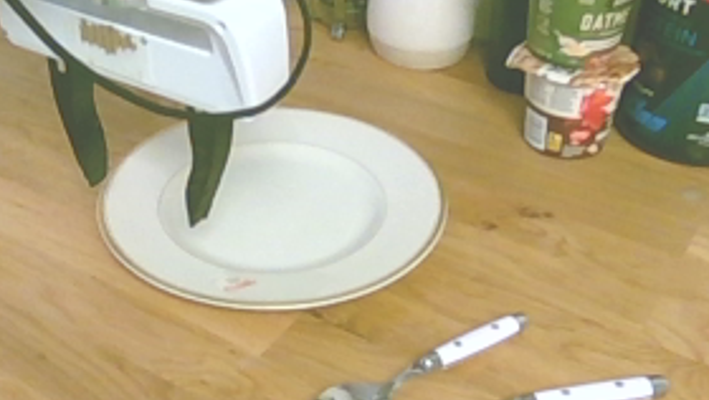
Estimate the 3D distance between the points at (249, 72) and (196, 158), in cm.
9.1
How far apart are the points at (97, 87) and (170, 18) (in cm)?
11.4
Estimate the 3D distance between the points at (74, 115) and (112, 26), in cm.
9.3
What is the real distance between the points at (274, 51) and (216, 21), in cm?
4.0
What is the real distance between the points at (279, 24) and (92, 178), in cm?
19.8
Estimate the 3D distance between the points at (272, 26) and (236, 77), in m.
0.034
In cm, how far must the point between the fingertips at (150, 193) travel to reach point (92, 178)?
4.3
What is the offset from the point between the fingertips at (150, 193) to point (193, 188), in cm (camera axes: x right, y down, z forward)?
3.3, 0.0, -4.4
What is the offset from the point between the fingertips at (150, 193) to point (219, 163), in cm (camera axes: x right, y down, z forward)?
4.9, -1.6, -4.4
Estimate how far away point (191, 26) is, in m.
0.553
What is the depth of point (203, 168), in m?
0.617
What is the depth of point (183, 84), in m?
0.577
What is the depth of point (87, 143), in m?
0.665
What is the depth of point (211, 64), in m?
0.557
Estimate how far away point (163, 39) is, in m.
0.566
